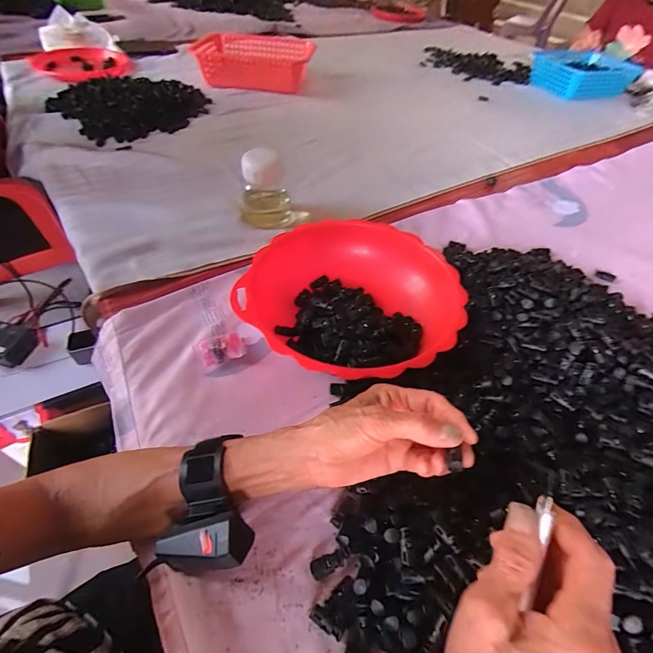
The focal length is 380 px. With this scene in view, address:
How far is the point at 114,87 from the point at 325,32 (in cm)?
99.3

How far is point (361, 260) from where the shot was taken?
1.634ft

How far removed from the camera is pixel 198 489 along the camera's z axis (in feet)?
0.98

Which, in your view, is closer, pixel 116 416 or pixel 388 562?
pixel 388 562

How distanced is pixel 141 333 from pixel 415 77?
113.5 cm

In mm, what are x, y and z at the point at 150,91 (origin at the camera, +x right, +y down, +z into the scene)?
(-384, -513, 829)

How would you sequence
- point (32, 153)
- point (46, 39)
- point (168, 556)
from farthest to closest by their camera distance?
point (46, 39) → point (32, 153) → point (168, 556)

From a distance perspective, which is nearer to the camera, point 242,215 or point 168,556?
point 168,556

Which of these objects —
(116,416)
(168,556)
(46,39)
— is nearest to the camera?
(168,556)

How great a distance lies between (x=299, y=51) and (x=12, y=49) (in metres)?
0.81

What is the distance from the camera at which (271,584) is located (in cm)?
30.2

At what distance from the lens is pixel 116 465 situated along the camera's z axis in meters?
0.33

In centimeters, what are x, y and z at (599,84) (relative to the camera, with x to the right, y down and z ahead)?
(81.8, -72.6, 113.9)

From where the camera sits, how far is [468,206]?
65.8 cm

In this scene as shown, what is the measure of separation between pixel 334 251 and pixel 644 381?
36.7 centimetres

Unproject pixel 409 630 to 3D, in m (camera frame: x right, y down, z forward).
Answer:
(0.059, 0.216, 0.270)

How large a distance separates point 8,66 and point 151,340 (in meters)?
0.99

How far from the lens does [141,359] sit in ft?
1.44

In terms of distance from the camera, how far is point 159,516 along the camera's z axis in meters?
0.31

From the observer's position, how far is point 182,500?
0.31 m

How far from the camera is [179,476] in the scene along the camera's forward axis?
309 millimetres

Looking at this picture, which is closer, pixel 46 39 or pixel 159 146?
pixel 159 146

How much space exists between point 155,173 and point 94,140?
16.8 cm
